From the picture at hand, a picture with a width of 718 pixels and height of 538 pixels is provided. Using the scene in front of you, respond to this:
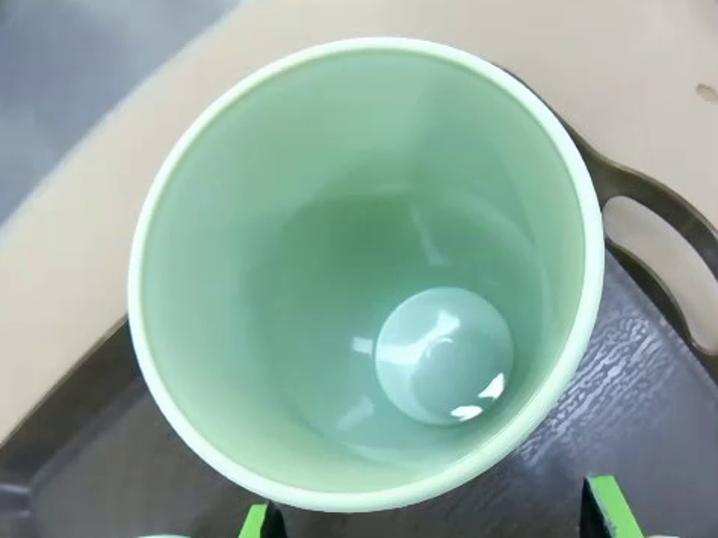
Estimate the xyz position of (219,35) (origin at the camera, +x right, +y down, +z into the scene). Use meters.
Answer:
(-0.084, -0.141, 0.303)

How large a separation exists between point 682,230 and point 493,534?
0.557 feet

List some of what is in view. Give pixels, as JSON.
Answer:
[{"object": "light green tumbler", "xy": [368, 265]}]

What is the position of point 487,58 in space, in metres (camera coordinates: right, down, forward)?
(0.068, -0.115, 0.278)

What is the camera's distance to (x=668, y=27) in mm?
273

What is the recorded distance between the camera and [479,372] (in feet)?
0.641

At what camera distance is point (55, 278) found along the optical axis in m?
0.272

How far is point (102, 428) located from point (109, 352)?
3.9 centimetres

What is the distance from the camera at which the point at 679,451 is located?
8.04 inches

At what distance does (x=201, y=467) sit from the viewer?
23.7 centimetres

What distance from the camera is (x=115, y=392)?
9.84 inches

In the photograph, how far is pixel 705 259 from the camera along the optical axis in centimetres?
23.3

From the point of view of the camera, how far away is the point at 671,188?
0.813 ft

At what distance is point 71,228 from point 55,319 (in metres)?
0.052

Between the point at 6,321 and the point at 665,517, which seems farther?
the point at 6,321

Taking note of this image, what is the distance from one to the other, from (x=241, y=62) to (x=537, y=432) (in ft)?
0.817
